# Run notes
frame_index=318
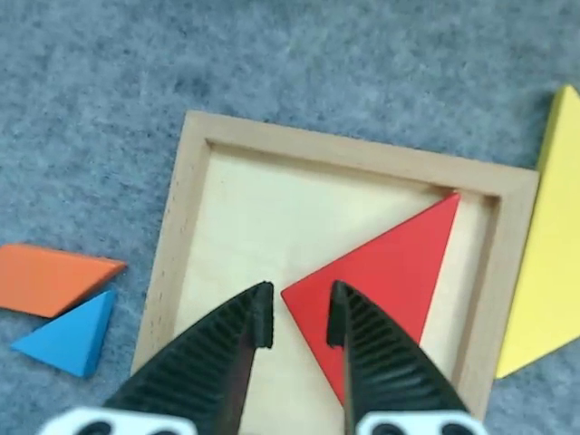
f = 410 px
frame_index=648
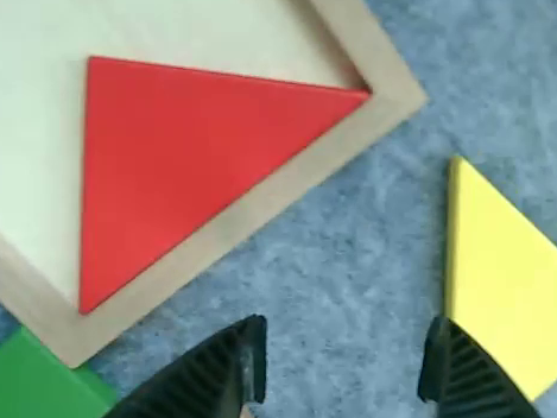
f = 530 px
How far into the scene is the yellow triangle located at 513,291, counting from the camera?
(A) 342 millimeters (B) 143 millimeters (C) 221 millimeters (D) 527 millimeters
(B) 143 millimeters
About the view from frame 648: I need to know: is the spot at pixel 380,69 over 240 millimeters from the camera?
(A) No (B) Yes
(A) No
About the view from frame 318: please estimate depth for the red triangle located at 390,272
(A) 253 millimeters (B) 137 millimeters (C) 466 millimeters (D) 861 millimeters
(B) 137 millimeters
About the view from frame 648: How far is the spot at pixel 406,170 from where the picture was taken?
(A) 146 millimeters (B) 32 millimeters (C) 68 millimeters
(A) 146 millimeters
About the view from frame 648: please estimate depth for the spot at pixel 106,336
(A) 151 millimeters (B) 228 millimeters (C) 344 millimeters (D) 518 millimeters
(A) 151 millimeters
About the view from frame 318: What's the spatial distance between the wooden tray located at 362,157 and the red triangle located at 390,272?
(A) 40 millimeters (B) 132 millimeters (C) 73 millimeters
(A) 40 millimeters
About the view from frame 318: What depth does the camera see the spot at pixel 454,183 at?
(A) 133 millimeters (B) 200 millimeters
(A) 133 millimeters
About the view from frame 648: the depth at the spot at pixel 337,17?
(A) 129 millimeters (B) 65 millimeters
(A) 129 millimeters
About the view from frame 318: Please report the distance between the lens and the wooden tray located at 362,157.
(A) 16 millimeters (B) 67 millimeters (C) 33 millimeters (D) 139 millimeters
(D) 139 millimeters
